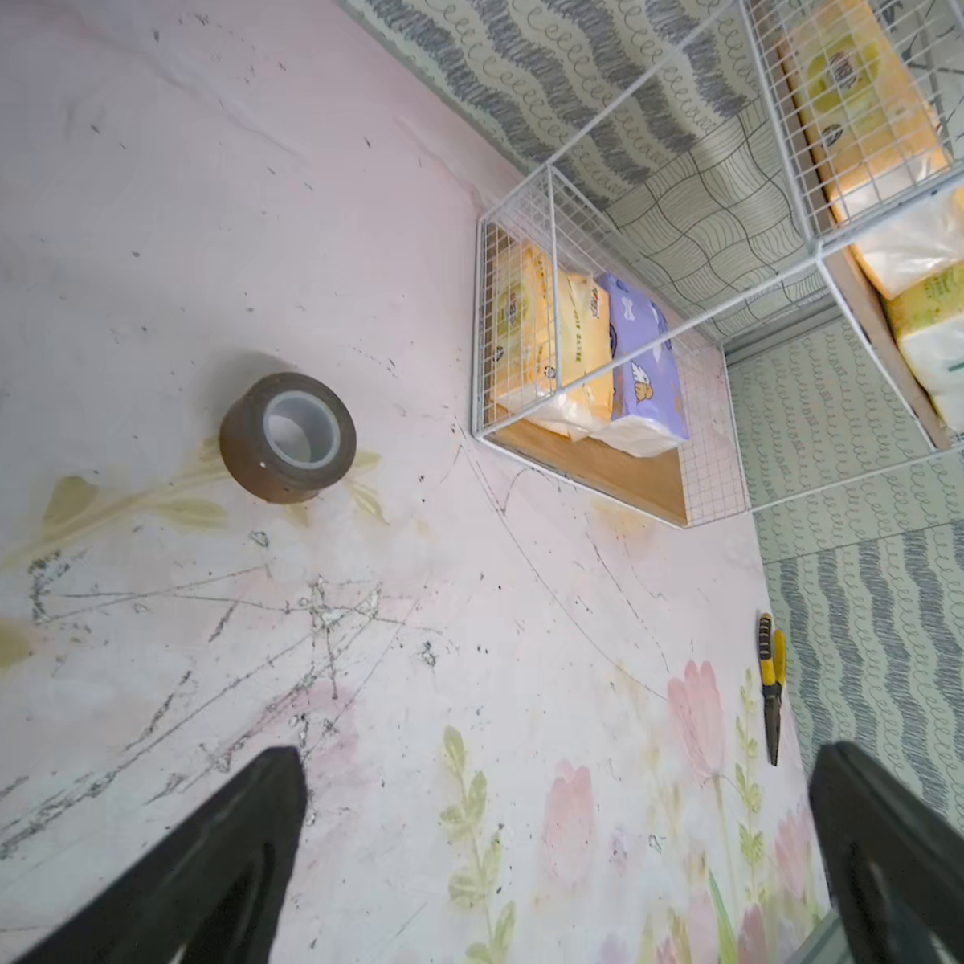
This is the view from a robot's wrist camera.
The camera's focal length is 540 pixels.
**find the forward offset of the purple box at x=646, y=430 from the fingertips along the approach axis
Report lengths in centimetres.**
36.9 centimetres

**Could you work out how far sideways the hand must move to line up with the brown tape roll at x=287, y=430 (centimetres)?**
left: 13.3 centimetres

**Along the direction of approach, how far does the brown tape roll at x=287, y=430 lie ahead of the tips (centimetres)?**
18.3 centimetres

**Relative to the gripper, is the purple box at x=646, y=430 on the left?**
nope

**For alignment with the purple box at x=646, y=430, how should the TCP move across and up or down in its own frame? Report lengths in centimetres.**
right: 7.6 centimetres / down: 9.4 centimetres

